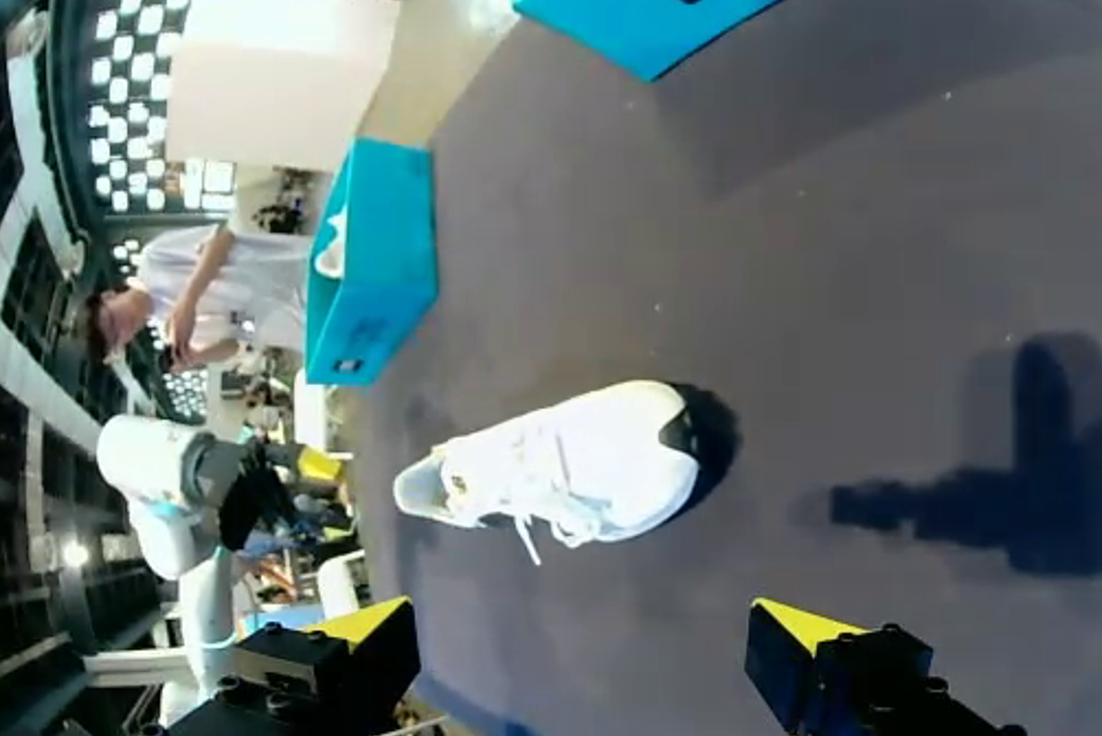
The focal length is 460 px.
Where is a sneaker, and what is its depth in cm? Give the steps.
Position in the image: (567, 469)
Edge pixels: (541, 410), (586, 543)
Apparent span = sqrt((586 - 541)^2 + (543 - 410)^2) = 140 px
True span: about 9.5 cm
Depth = focal length * true span / apparent span = 460 * 9.5 / 140 = 31.2 cm
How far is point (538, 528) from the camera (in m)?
0.443
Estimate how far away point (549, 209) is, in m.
0.408
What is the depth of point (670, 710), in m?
0.325
